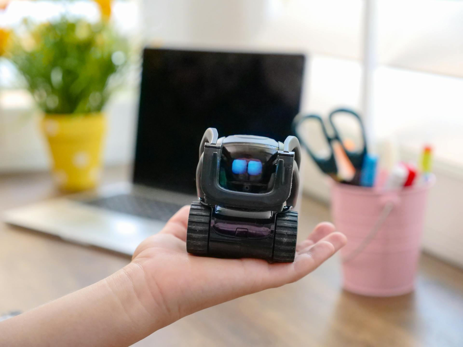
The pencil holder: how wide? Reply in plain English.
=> roughly 0.115 m
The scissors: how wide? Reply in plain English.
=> roughly 0.090 m
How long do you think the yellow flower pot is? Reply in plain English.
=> I make the yellow flower pot about 0.115 m.
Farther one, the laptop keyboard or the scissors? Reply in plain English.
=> It would be the laptop keyboard.
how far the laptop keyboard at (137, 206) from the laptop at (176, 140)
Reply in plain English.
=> Best guess: 0.106 m.
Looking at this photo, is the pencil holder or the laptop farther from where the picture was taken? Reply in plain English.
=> The laptop, by depth.
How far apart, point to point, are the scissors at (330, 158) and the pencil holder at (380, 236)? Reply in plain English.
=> ~0.100 m
